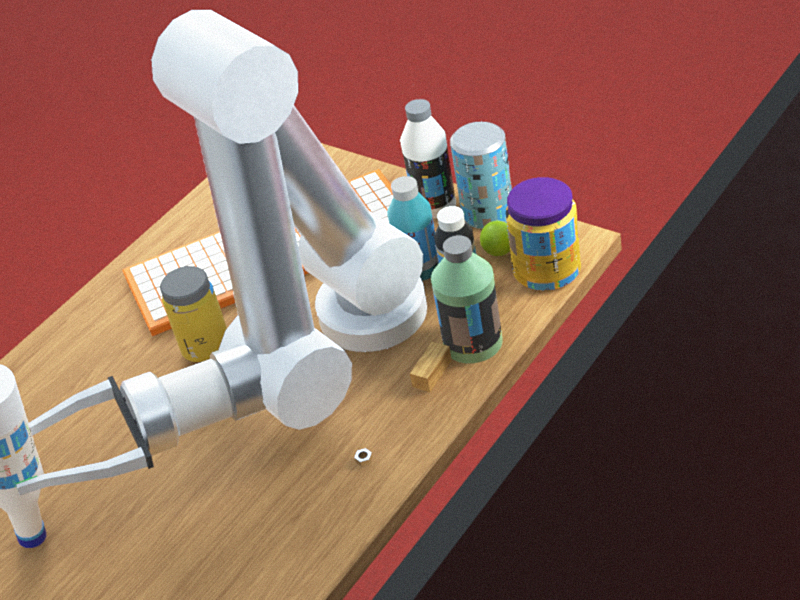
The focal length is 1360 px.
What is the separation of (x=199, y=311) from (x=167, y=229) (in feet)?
0.941

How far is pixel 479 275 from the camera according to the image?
57.48 inches

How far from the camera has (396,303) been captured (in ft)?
5.057

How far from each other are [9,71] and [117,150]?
24.04 inches

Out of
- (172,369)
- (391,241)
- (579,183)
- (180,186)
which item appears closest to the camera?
(391,241)

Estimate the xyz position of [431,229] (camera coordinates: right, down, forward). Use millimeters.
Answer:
(37, -83, 1605)

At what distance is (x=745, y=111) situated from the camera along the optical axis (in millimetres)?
3264

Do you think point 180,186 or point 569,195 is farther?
point 180,186

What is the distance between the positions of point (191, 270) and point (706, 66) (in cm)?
219.7

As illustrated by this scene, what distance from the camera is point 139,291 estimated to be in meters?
1.684

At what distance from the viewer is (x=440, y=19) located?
378.3cm

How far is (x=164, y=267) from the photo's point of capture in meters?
1.707

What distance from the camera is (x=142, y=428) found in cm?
135.3

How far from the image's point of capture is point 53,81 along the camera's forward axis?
12.650 ft

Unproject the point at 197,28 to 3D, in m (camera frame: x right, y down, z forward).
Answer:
(-0.190, -0.255, 1.283)

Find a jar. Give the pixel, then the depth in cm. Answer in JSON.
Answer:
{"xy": [193, 312], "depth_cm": 153.4}

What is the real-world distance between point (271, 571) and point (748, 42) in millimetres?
2525

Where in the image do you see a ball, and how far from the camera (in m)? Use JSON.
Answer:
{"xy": [495, 238], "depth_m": 1.622}

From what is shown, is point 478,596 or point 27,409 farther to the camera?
point 27,409
